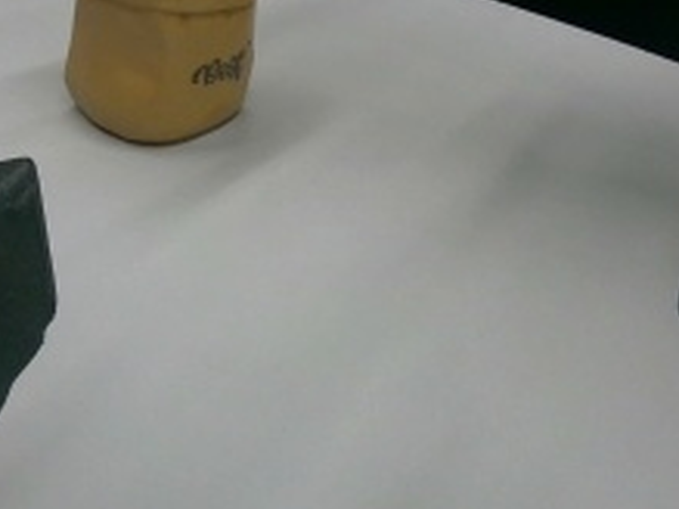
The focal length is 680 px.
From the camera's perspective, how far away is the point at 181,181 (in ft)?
0.916

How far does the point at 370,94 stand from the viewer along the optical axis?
1.256 ft

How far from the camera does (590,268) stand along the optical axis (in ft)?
0.950

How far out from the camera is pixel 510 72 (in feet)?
1.498

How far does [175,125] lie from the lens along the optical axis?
28.8 cm

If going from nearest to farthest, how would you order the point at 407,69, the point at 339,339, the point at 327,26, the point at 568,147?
the point at 339,339
the point at 568,147
the point at 407,69
the point at 327,26

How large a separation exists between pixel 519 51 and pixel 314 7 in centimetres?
15.5

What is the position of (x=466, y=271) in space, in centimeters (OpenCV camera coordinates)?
(5.0, 0.6, 26.9)

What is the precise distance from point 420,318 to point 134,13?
16.2cm

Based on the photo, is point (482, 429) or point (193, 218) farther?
point (193, 218)

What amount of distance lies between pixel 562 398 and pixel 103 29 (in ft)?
0.733

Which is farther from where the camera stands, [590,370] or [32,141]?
[32,141]

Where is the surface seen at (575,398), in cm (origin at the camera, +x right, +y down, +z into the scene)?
(7.7, 4.7, 22.6)

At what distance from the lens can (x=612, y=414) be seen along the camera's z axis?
22.5 cm

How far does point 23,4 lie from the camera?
38.7 cm

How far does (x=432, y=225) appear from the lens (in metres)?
0.291

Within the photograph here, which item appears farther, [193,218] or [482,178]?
[482,178]

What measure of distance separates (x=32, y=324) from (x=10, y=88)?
0.276 m

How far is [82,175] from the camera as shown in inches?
10.55

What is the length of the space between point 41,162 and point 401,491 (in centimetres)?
19.1

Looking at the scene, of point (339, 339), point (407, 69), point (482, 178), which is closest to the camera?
point (339, 339)

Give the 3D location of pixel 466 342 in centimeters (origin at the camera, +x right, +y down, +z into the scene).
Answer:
(4.4, 3.0, 23.7)

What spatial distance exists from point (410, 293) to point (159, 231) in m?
0.097
